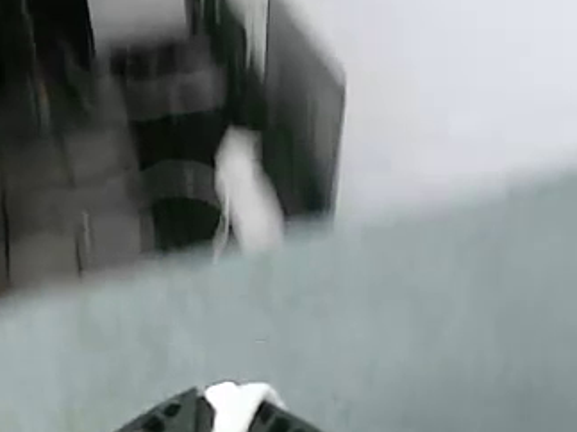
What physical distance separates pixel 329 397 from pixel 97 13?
4.368ft

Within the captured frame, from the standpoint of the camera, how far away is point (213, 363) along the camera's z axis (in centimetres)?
40.9

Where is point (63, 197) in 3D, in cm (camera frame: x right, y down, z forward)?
(-42.4, -3.5, 152.7)

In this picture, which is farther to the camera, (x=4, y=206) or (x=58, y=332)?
(x=4, y=206)

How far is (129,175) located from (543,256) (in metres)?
1.196

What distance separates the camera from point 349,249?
0.455 metres

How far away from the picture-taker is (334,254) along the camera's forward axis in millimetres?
452

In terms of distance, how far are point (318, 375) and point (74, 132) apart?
1.345 meters

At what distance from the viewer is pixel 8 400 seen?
41.4 centimetres

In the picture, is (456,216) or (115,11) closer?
(456,216)

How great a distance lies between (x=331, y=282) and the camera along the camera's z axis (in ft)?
1.438

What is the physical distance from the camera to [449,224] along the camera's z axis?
1.517 ft

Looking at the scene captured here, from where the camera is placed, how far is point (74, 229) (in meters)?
1.469

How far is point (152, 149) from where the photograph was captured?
5.219 ft

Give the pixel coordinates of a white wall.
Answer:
[511,0]

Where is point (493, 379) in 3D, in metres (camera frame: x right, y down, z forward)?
(0.101, 0.080, 0.397)
